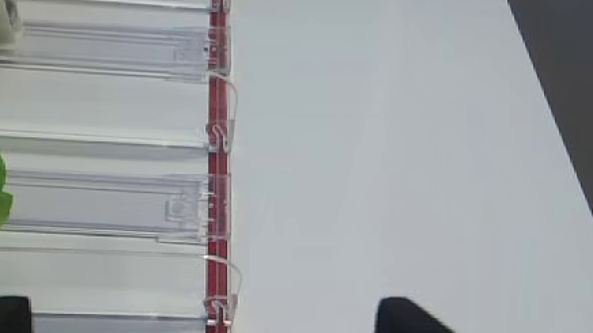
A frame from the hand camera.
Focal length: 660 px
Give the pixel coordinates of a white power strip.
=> I can't spot any white power strip.
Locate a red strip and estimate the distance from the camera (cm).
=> [216, 295], 31.4 cm
